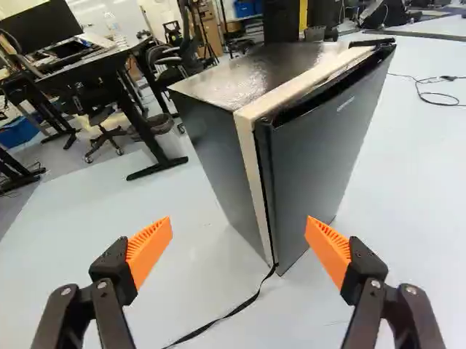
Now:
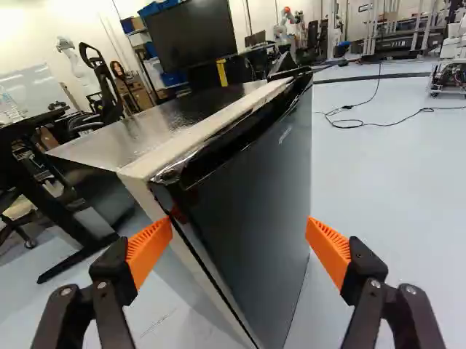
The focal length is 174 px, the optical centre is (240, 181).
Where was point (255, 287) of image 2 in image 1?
[288, 208]
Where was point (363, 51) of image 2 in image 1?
out of view
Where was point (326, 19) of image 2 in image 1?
out of view
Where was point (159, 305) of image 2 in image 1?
[208, 215]
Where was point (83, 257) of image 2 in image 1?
[158, 169]
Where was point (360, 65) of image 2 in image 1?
out of view
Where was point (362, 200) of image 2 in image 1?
[413, 186]
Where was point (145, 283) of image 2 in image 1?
[200, 198]
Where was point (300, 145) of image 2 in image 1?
[360, 114]
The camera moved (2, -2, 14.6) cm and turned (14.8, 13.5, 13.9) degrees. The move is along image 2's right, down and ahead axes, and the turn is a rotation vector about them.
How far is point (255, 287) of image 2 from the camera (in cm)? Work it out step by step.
Same point in image 1: (288, 208)
Lens distortion: small
Corrected for the turn = (288, 208) rotated by (-14.8, -13.5, -13.9) degrees = (258, 246)
Disparity in y = 246 − 287 = -41 px
Pixels from centre = 246 − 181 = 65 px
Depth = (focal length × move down − pixels from centre × move ahead) ÷ disparity = (174 × (-2) − 65 × 14.6) ÷ (-41) = (-348 − 949) ÷ (-41) = -1297 ÷ (-41) = 31.6 cm
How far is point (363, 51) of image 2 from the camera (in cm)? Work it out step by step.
Same point in image 1: out of view, so can't triangulate
Depth by eye ≈ 448.9 cm
